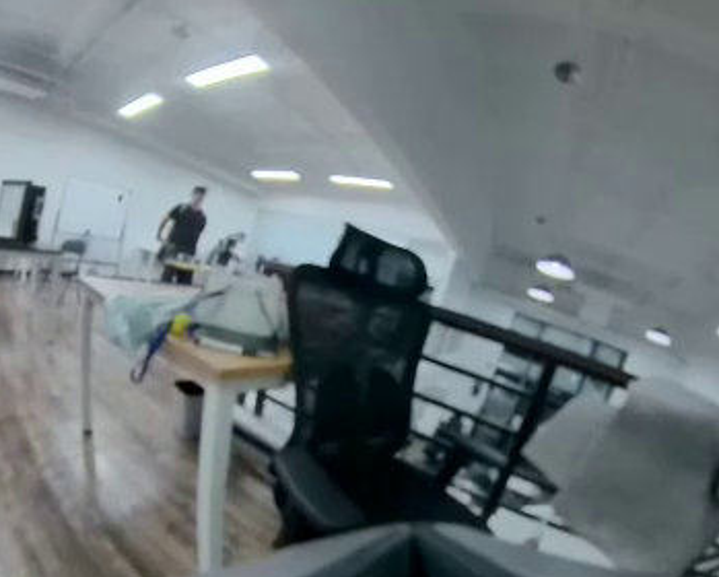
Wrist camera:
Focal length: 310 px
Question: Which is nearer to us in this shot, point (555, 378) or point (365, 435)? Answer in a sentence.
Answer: In the depth comparison of point (555, 378) and point (365, 435), the closer one is point (365, 435).

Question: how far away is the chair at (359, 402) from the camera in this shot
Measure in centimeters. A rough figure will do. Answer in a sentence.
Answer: The distance between the camera and the chair at (359, 402) comes out to 86 cm.

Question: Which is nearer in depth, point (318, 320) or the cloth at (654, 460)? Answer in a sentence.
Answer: Comparing point (318, 320) with the cloth at (654, 460), the nearer to the camera is the cloth at (654, 460).

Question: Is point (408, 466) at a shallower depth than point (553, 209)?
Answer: Yes

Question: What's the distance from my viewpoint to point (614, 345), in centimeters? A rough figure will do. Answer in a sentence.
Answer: In camera coordinates, point (614, 345) has a depth of 526 cm.

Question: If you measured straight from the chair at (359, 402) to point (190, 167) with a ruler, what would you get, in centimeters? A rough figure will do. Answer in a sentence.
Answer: Measured in 3D, the distance from the chair at (359, 402) to point (190, 167) is 577 cm.

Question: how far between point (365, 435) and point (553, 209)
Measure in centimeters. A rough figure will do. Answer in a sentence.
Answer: The segment joining point (365, 435) and point (553, 209) has a length of 454 cm.

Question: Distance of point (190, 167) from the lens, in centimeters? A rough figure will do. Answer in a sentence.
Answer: The distance between the lens and point (190, 167) is 521 cm.

